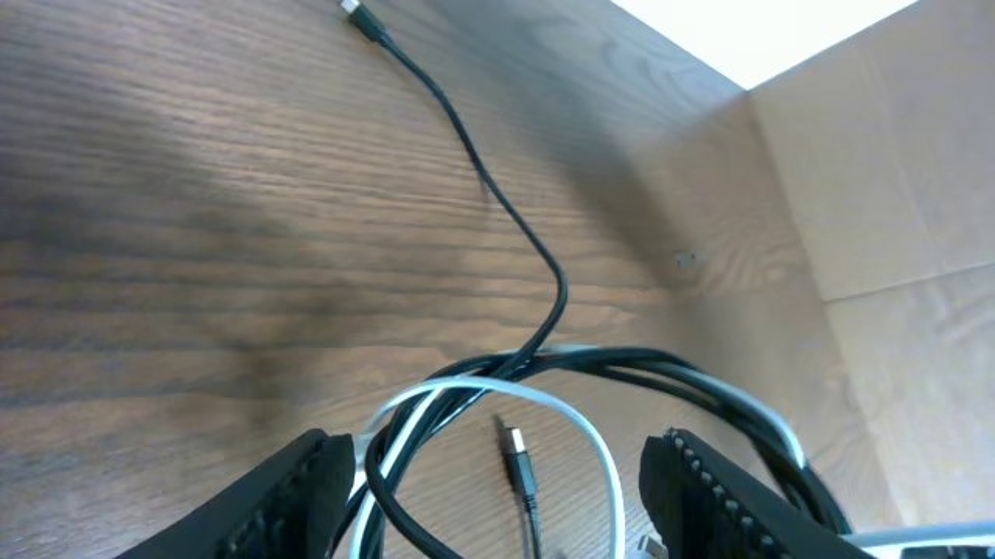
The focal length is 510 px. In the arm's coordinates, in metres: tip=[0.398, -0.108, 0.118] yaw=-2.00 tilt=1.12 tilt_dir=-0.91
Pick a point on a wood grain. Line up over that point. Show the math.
Wood grain: pixel (265, 253)
Going straight down, the gripper lands at: (246, 488)
Gap right in the picture ≈ -0.014 m (as if seen from straight overhead; perspective puts the point's pixel right of the landing spot)
Gap up in the picture ≈ 0.089 m
Picture right, in the arm's axes = (cos(yaw), sin(yaw)) = (cos(-2.00), sin(-2.00)) = (-0.416, -0.909)
Picture up, in the arm's axes = (-sin(yaw), cos(yaw)) = (0.909, -0.416)
Move = gap right * picture right + gap up * picture up = -0.014 * (-0.416, -0.909) + 0.089 * (0.909, -0.416) = (0.087, -0.024) m
New position = tip + move = (0.398, -0.108) + (0.087, -0.024) = (0.485, -0.132) m
Distance to move = sqrt(0.087^2 + (-0.024)^2) = 0.090 m
Already lined up (within 0.02 m)? 0.090 >= 0.02, so no
